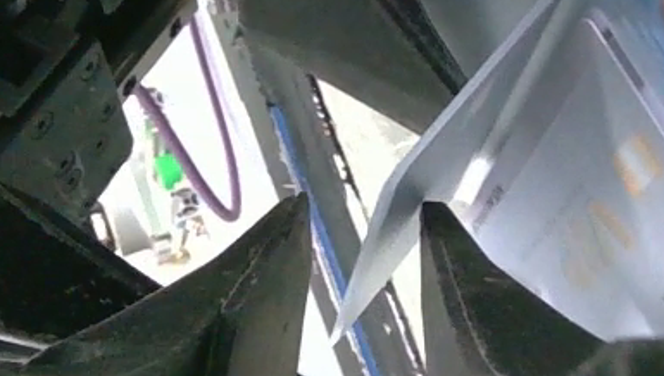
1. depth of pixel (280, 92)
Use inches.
14.7
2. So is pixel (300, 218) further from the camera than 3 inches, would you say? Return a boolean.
true
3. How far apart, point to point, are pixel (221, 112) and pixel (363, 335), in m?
0.210
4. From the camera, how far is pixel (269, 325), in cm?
10.4
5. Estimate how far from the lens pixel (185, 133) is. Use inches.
30.1
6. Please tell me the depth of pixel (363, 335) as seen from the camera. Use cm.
36.8
